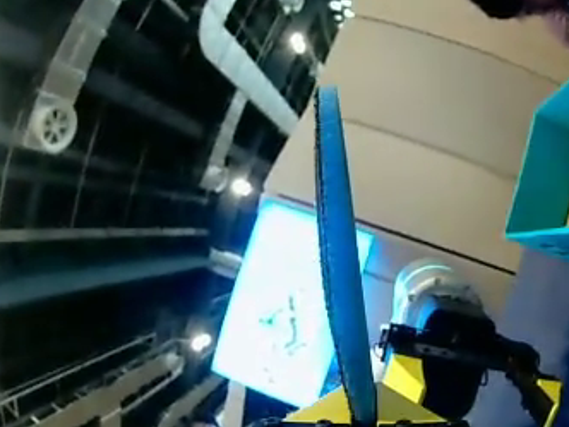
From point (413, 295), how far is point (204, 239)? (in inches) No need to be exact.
My estimate is 245 in.
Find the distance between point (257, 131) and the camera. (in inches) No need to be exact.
251 in, roughly.
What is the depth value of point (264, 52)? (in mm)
I'd say 5835 mm.
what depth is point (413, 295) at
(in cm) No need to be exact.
About 36 cm.
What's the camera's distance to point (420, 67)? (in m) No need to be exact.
The depth is 2.15 m.
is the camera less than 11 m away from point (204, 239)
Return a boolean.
True
